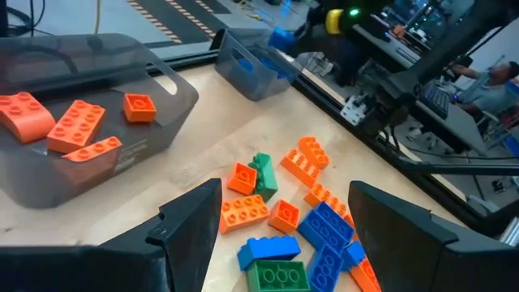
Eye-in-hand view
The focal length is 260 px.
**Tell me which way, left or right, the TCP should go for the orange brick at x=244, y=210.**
Left.

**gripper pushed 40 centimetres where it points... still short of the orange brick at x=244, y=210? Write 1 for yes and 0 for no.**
0

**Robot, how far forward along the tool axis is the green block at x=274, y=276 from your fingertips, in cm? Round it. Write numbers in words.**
Twelve centimetres.

